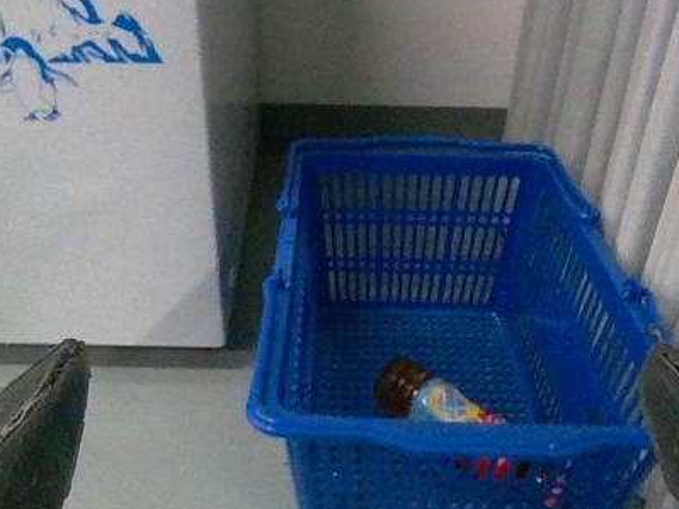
Q: am i right that pixel (60, 457) is further from camera than pixel (582, 305)
Answer yes or no.
A: No
Q: am i right that pixel (635, 2) is further from camera than pixel (327, 225)
Answer yes or no.
A: No
Q: am i right that pixel (637, 28) is further from camera than pixel (514, 400)
Answer yes or no.
A: No
Q: I want to know how far pixel (637, 28) is from pixel (60, 457). In millimeters, please. Leave out the unit.
A: 696
